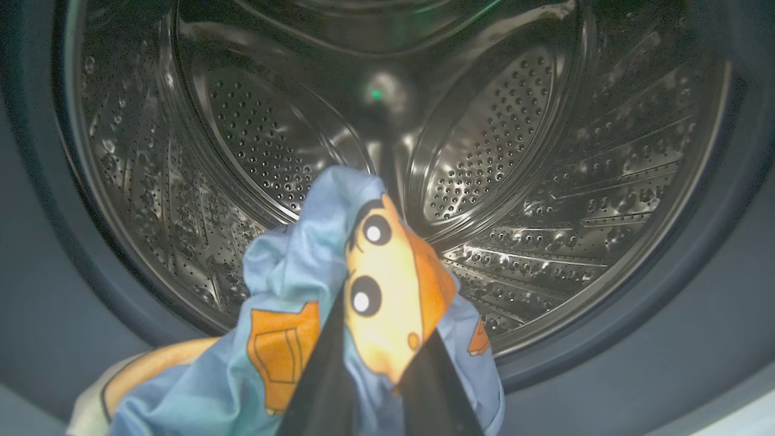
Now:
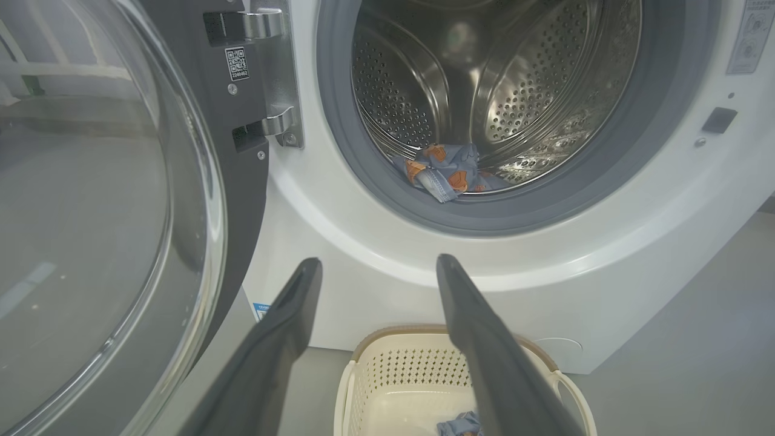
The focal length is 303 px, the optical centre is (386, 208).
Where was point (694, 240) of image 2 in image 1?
out of view
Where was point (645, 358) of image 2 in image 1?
out of view
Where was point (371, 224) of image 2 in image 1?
out of view
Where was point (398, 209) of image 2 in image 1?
out of view
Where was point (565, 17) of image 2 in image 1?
[524, 72]
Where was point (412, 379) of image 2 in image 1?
out of view
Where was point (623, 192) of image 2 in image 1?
out of view
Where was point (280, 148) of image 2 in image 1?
out of view
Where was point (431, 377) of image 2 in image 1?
out of view
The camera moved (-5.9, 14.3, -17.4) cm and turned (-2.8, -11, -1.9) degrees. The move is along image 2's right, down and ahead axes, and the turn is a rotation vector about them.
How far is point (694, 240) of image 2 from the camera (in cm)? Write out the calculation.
Match in image 1: out of view, so can't triangulate
Depth ≈ 32.2 cm
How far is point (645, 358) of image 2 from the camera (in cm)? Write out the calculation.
Match in image 1: out of view, so can't triangulate
Depth ≈ 55.7 cm
